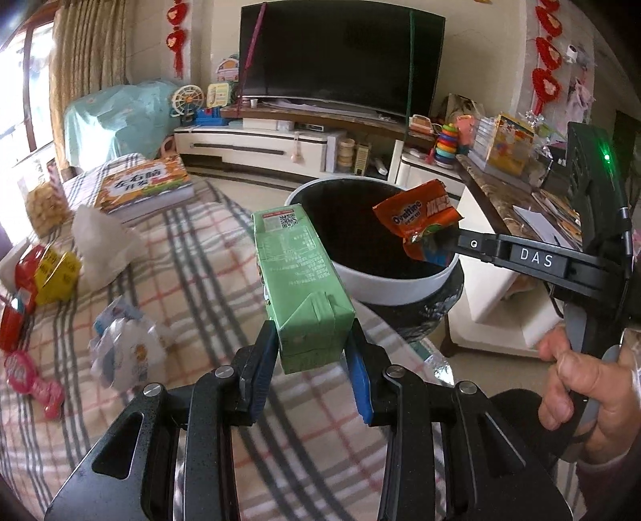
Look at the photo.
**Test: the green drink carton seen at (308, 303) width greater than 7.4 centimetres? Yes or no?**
no

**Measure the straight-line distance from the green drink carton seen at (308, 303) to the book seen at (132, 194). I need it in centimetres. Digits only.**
32.9

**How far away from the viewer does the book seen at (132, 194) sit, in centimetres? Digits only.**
27.7

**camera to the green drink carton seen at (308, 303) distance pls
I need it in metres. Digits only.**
0.097

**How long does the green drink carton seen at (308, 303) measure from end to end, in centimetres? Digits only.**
8.5

